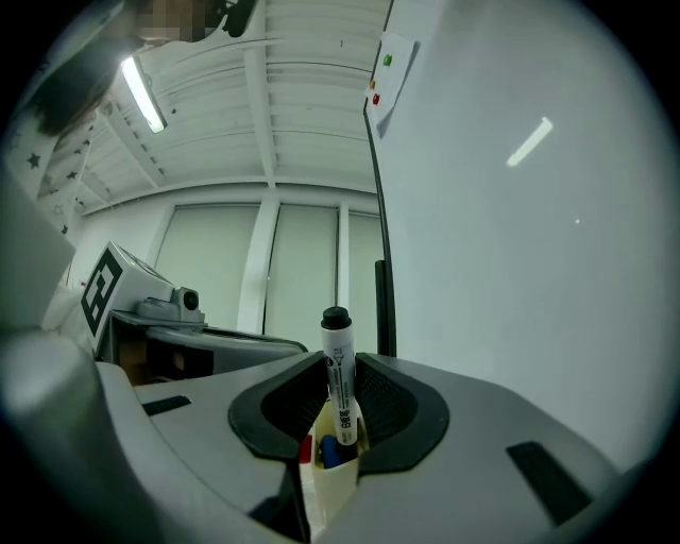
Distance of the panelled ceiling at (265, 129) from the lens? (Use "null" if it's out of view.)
1.18 m
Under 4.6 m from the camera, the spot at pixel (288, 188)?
yes
